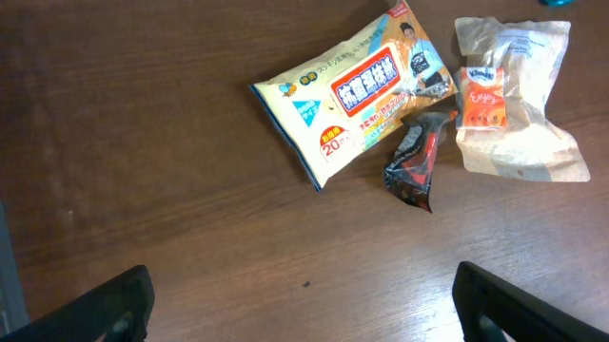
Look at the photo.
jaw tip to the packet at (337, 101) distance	26.8 centimeters.
